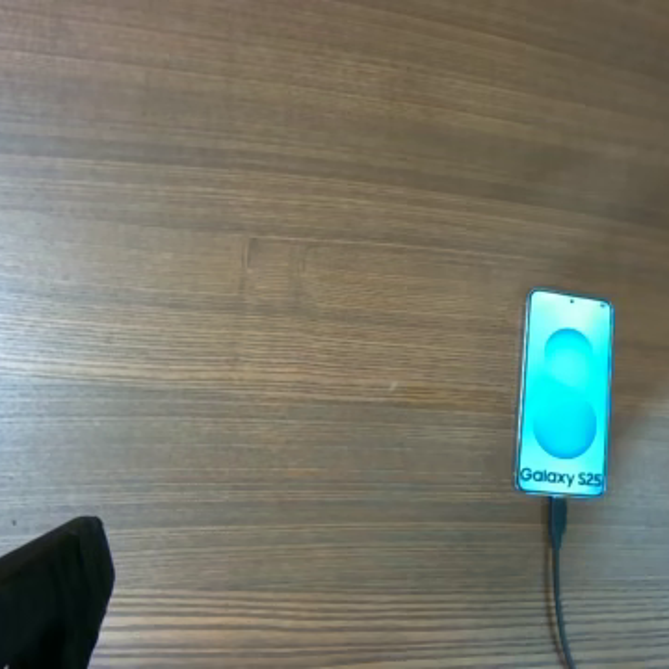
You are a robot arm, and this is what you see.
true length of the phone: 5.7 inches
